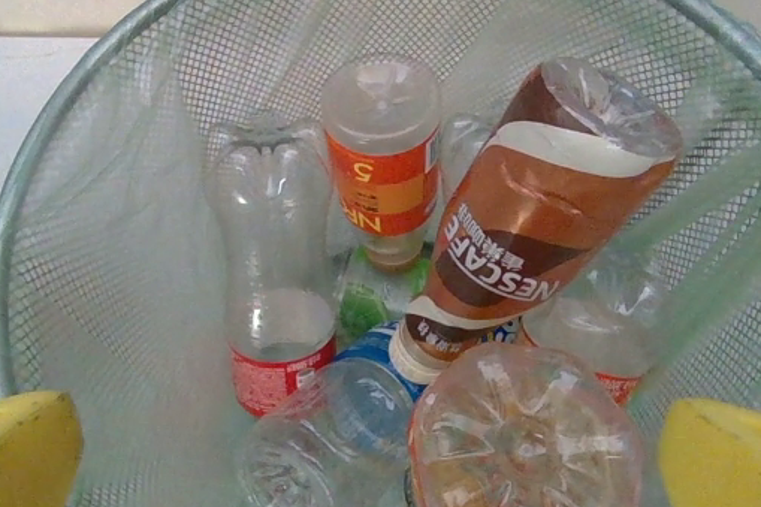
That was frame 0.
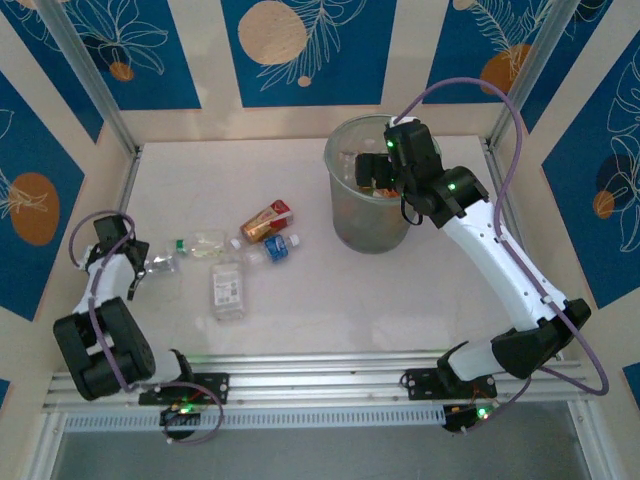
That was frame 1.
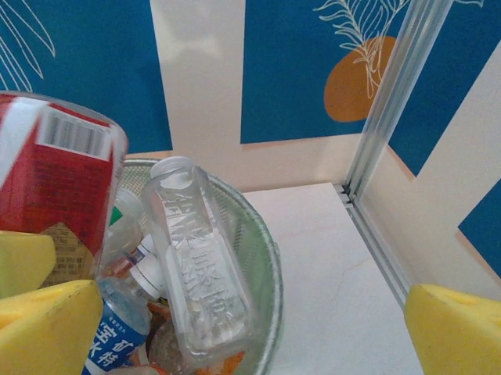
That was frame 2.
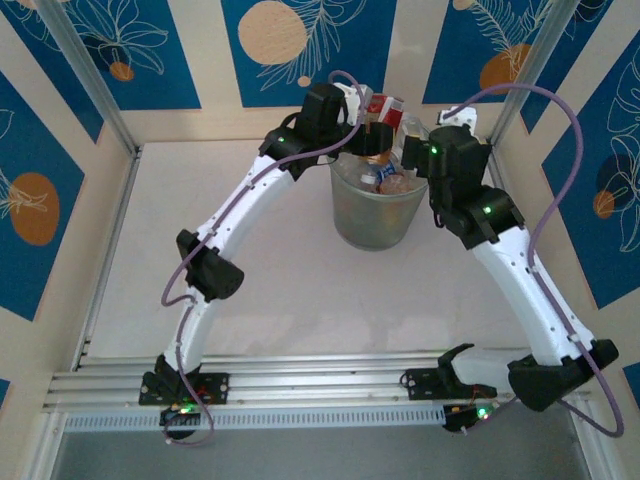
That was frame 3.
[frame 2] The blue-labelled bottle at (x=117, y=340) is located 0.156m from the end effector's fingertips.
